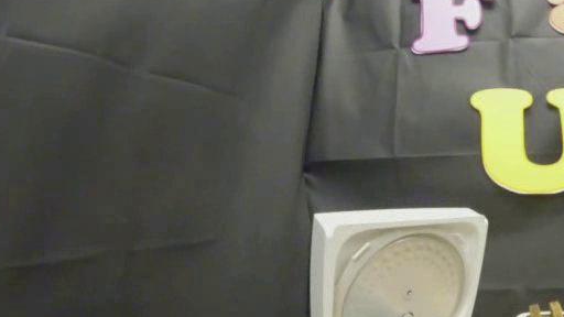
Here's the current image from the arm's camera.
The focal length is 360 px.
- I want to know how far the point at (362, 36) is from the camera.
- approx. 117.0 centimetres
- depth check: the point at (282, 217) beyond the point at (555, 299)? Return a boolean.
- true
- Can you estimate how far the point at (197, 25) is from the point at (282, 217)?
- approx. 65.6 centimetres
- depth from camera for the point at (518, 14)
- approx. 84.0 centimetres
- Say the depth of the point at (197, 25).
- approx. 86.7 centimetres
